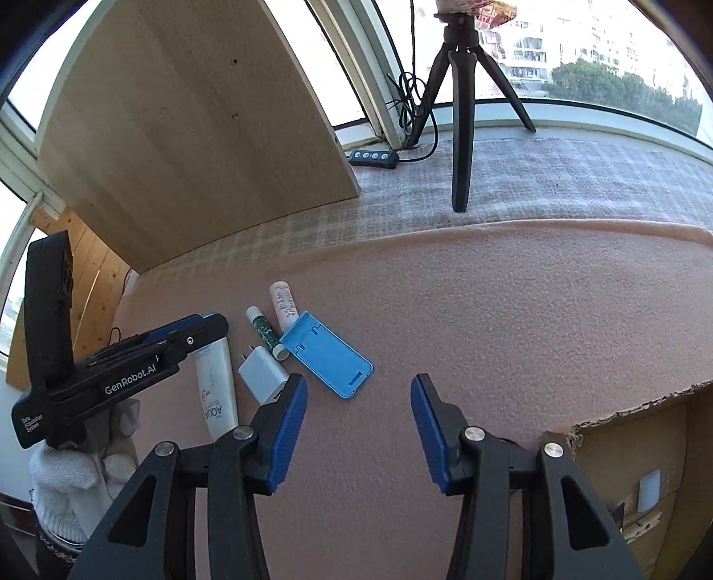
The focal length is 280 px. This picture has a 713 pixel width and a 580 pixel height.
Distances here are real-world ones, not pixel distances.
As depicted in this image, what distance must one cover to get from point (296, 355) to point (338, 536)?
0.527ft

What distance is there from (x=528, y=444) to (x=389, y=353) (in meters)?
0.130

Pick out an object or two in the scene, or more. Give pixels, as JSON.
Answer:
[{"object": "cardboard box", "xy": [633, 451]}]

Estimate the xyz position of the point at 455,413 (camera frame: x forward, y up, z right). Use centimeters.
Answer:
(8.5, -3.5, 3.3)

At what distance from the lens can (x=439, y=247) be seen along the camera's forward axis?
0.769ft

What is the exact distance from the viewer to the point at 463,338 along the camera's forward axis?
0.648 feet

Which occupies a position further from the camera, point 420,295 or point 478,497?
point 420,295

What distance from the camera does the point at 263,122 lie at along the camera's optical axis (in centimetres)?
22.2

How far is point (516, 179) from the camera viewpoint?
23.5 centimetres

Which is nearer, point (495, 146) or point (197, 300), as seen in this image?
point (495, 146)

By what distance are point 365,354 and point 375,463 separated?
0.290 ft

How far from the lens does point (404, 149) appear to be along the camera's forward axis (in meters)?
0.308

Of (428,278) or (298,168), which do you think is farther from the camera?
(298,168)

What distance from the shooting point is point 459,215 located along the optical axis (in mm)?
239

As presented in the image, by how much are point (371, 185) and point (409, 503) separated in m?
0.321

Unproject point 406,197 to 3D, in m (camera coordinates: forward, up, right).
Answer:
(0.276, 0.121, 0.053)

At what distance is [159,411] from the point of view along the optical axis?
29.5 cm

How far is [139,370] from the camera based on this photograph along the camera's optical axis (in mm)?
107
